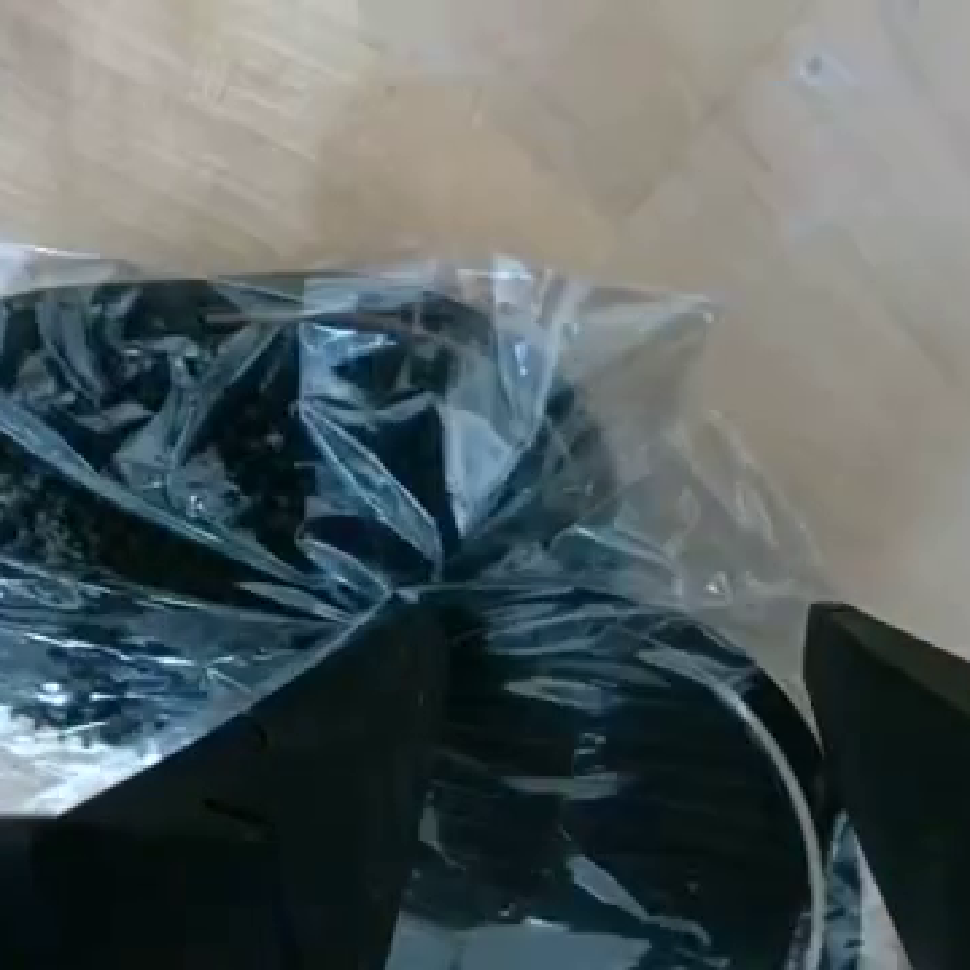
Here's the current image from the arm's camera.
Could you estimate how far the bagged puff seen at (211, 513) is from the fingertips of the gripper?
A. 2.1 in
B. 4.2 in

A

